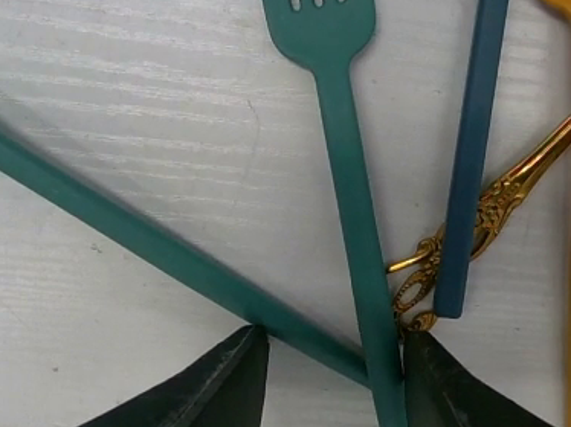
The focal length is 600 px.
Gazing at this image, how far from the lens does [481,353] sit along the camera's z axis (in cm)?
14.7

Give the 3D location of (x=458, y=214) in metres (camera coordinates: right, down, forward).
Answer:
(0.039, 0.000, 0.131)

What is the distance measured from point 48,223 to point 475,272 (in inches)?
3.99

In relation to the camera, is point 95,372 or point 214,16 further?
point 95,372

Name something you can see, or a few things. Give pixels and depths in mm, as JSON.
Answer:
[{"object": "long-handled teal spoon", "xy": [74, 195], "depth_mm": 140}, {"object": "dark blue stick", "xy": [478, 96], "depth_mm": 126}, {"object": "slim teal plastic fork", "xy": [333, 96], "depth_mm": 130}, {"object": "gold spoon", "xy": [532, 157], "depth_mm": 131}]

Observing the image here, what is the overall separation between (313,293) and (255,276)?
0.01 meters

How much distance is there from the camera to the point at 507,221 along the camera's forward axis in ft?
0.45

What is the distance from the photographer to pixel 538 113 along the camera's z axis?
0.428 ft

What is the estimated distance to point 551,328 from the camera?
143 millimetres

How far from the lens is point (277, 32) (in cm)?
12.8

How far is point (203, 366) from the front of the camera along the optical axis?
0.11 m

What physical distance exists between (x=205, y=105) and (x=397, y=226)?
0.05m

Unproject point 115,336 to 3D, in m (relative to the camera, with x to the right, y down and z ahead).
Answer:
(-0.042, 0.031, 0.152)

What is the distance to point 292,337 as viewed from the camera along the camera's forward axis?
0.15 meters

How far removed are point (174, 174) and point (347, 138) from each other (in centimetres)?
4.0

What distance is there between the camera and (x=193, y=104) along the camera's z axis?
0.445 feet

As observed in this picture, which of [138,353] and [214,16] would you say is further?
[138,353]
